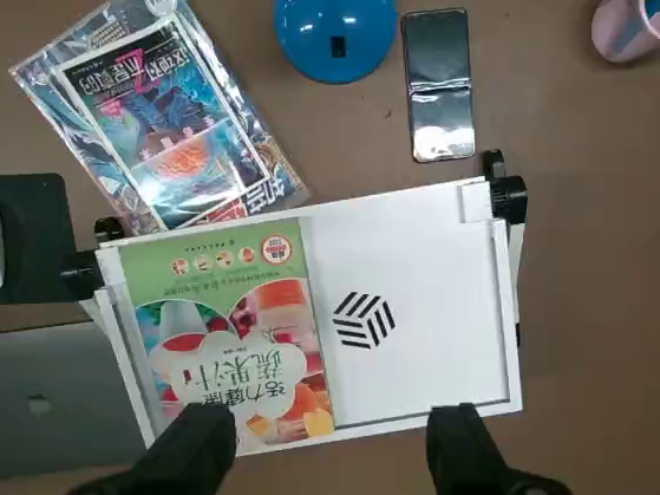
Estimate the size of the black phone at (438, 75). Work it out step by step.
True span ≈ 16.6 cm
Opposite edges: (433, 11), (446, 158)
Apparent span = √((446 − 433)² + (158 − 11)²) = 148 px
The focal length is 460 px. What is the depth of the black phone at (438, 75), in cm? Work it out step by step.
Distance = focal length × true span / apparent span = 460 × 16.6 / 148 = 51.6 cm
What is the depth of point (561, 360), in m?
0.627
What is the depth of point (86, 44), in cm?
51.3
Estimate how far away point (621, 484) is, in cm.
67.5
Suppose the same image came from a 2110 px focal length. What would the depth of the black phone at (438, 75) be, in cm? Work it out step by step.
Distance = focal length × true span / apparent span = 2110 × 16.6 / 148 = 236.7 cm
